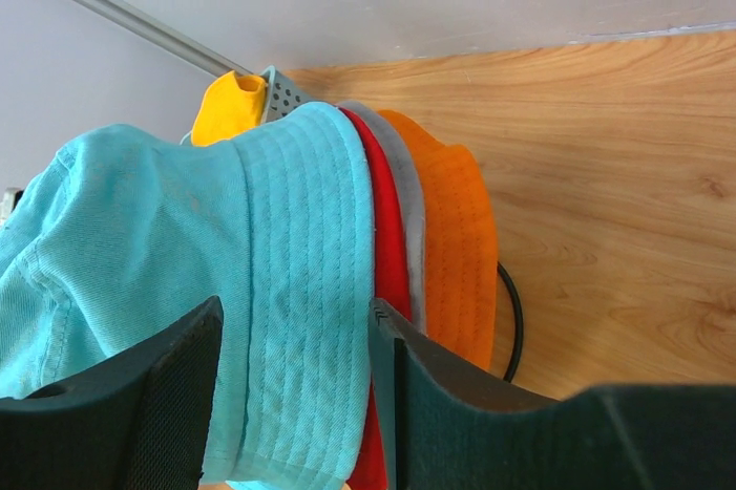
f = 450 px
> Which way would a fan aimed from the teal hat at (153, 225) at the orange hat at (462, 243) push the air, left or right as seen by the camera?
Right
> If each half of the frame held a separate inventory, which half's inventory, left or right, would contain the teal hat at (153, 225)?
Left
